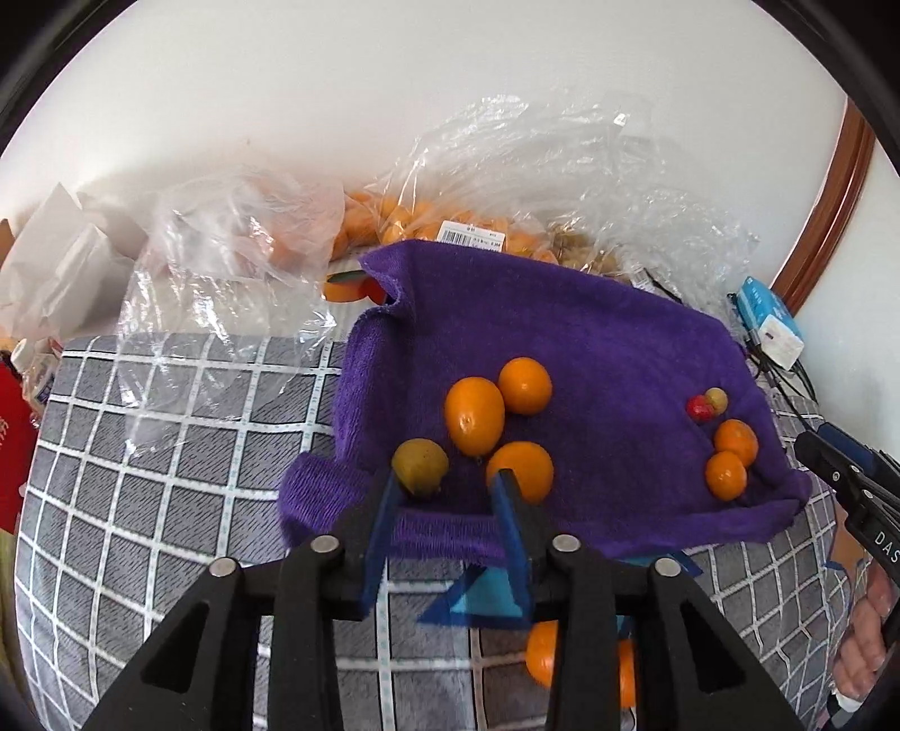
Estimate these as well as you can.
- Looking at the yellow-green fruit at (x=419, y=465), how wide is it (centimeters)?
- 2.4 centimeters or so.
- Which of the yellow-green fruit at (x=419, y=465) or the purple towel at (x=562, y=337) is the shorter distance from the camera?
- The yellow-green fruit is in front.
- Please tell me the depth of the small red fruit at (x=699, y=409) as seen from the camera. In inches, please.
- Estimated at 8.5 inches.
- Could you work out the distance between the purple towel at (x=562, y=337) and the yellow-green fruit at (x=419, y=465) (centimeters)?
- Looks like 16.3 centimeters.
